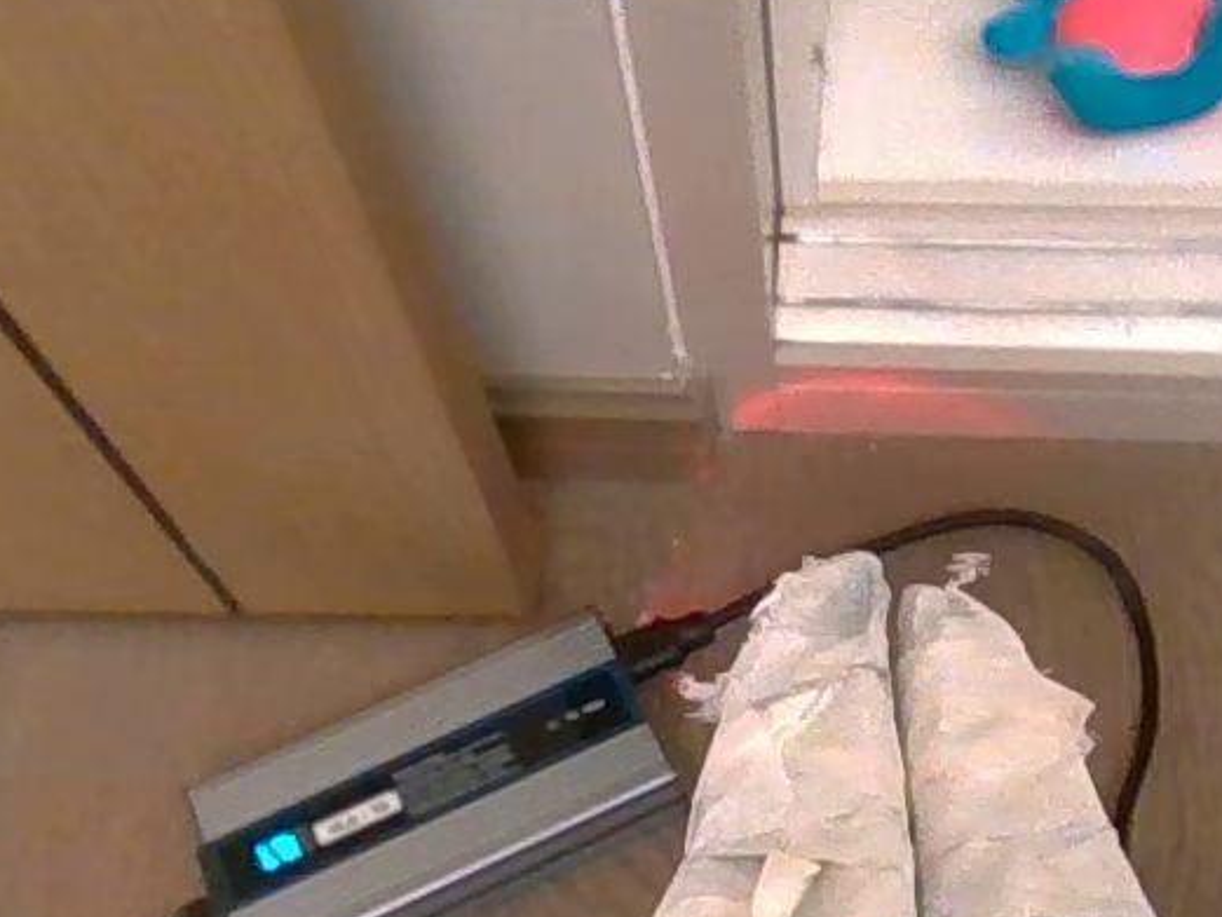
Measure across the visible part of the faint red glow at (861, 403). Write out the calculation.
True size ≈ 14.4 cm
Opposite edges: (737, 403), (995, 403)
Apparent size = 995 − 737 = 258 px
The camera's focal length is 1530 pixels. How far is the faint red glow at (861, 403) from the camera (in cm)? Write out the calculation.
Distance = focal length × true size / apparent size = 1530 × 14.4 / 258 = 85.4 cm
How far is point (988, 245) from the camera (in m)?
0.836
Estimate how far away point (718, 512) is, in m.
0.860
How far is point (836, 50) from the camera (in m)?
0.883
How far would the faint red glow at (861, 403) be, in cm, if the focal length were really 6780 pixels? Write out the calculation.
Distance = focal length × true size / apparent size = 6780 × 14.4 / 258 = 378.4 cm
